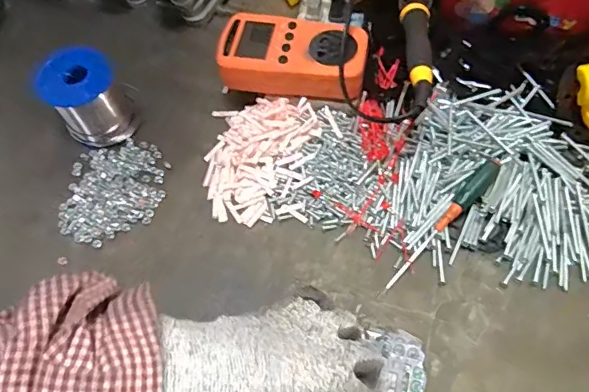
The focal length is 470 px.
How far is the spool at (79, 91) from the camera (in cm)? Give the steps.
Opposite edges: (56, 51), (110, 146)
Physical size across the view ≈ 10.0 cm
Size in pixels = √((110 - 56)² + (146 - 51)²) = 109 px
Depth = focal length × physical size / size in pixels = 470 × 10.0 / 109 = 43.1 cm
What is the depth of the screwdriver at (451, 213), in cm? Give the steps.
Opposite edges: (500, 169), (386, 285)
Physical size across the view ≈ 13.4 cm
Size in pixels = √((500 - 386)² + (285 - 169)²) = 163 px
Depth = focal length × physical size / size in pixels = 470 × 13.4 / 163 = 38.6 cm
